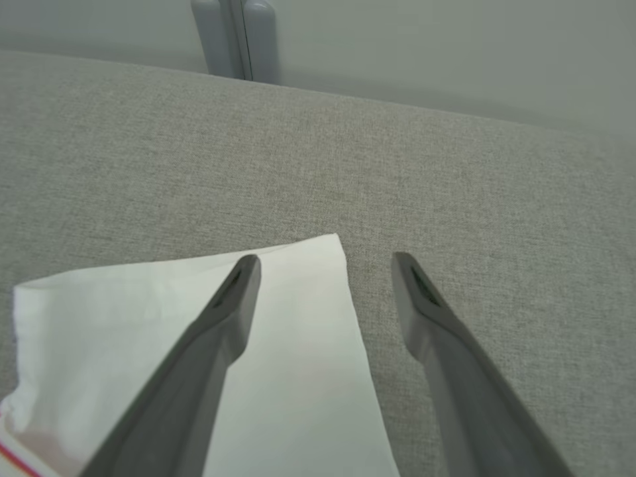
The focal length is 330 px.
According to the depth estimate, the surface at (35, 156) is 0.159m from the camera.
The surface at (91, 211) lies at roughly 0.149m from the camera.
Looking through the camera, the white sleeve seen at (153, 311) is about 0.138m away.
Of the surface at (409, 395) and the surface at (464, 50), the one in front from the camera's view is the surface at (409, 395).
